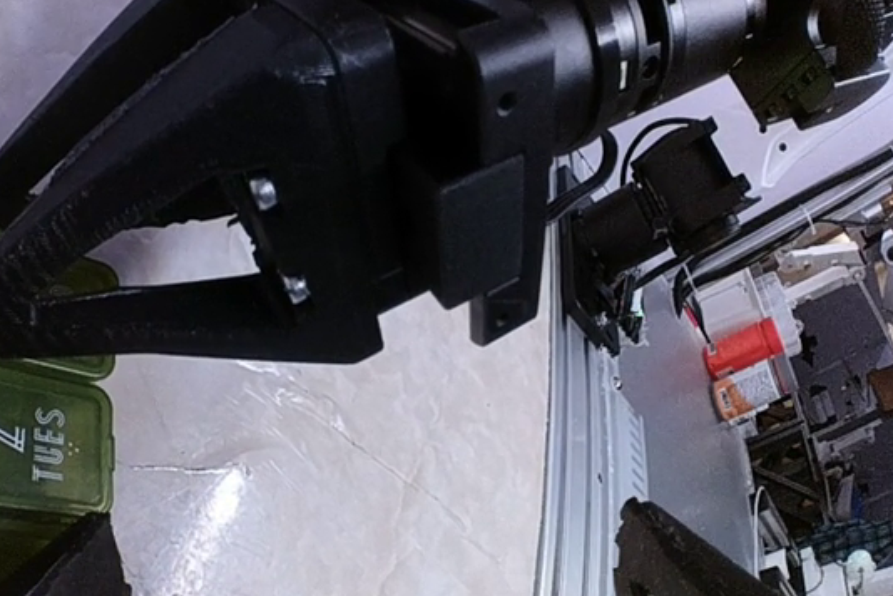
The gripper should point straight at the green weekly pill organizer at [9, 431]. How far must it move in each in-plane direction? Answer in a sentence. Answer: To aim the arm at the green weekly pill organizer at [9, 431], jog it 0.068 m left and 0.016 m up.
how far ahead along the gripper direction is the green weekly pill organizer at [9, 431]
Answer in a sentence. Answer: The remaining forward travel before the fingers are even with the green weekly pill organizer at [9, 431] is 0.008 m.
